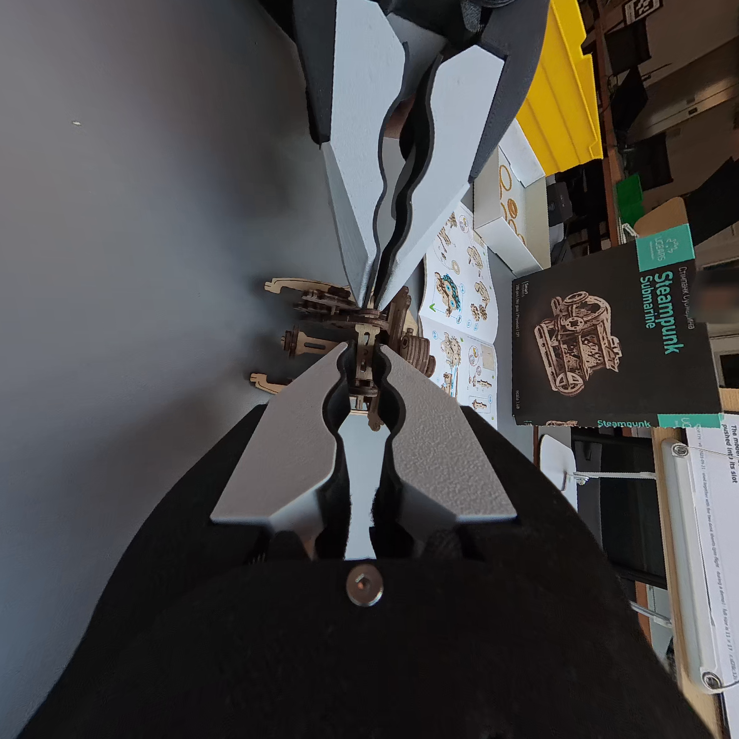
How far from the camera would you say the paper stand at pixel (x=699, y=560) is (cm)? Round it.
~29 centimeters
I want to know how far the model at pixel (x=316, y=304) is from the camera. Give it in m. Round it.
~0.15 meters
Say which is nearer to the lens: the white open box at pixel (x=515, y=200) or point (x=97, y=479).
point (x=97, y=479)
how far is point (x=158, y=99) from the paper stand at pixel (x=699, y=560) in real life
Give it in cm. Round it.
~52 centimeters
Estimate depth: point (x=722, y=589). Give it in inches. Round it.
~11 inches
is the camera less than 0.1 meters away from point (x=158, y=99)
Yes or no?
no
